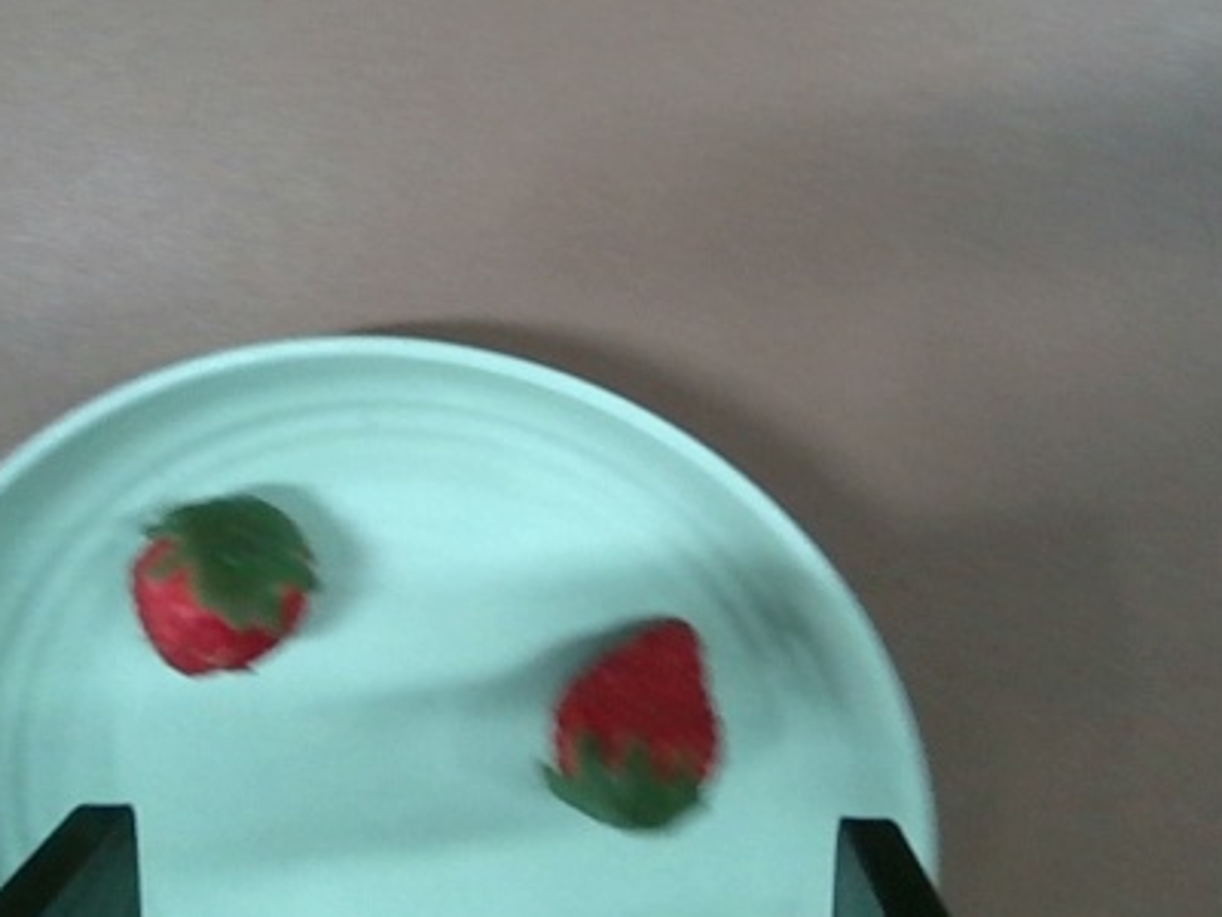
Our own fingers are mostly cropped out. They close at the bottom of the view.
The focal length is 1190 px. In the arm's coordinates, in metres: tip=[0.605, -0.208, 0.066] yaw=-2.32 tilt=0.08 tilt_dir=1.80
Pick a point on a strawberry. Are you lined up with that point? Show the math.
Strawberry: pixel (636, 735)
Where the gripper would land: (526, 699)
Offset right in the image ≈ 0.021 m
Offset up in the image ≈ 0.005 m (as if seen from straight overhead; perspective puts the point's pixel below the landing spot)
Image right, in the arm's axes = (cos(yaw), sin(yaw)) = (cos(-2.32), sin(-2.32)) = (-0.681, -0.732)
Image up, in the arm's axes = (-sin(yaw), cos(yaw)) = (0.732, -0.681)
Move = offset right · image right + offset up · image up = 0.021 · (-0.681, -0.732) + 0.005 · (0.732, -0.681) = (-0.011, -0.019) m
New position = tip + move = (0.605, -0.208) + (-0.011, -0.019) = (0.594, -0.227) m
Length of the move = √((-0.011)² + (-0.019)²) = 0.022 m
Lined up (within 0.02 m)? 0.022 ≥ 0.02, so no
